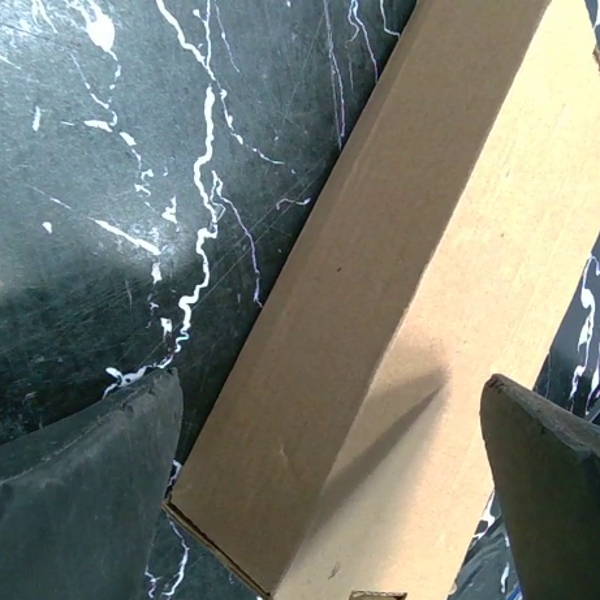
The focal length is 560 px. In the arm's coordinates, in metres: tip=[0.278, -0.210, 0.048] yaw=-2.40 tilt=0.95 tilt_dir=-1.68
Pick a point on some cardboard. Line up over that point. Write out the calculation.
Cardboard: at (333, 487)
Where the gripper would land: (328, 384)
Offset right in the picture ≈ -0.016 m
Offset up in the picture ≈ -0.016 m
Picture right, in the arm's axes = (cos(yaw), sin(yaw)) = (cos(-2.40), sin(-2.40)) = (-0.737, -0.675)
Picture up, in the arm's axes = (-sin(yaw), cos(yaw)) = (0.675, -0.737)
Move = offset right * picture right + offset up * picture up = -0.016 * (-0.737, -0.675) + (-0.016) * (0.675, -0.737) = (0.001, 0.023) m
Goal = tip + move = (0.278, -0.210) + (0.001, 0.023) = (0.279, -0.187) m
Length of the move = sqrt(0.001^2 + 0.023^2) = 0.023 m
Lined up before moving (within 0.02 m)? 0.023 >= 0.02, so no
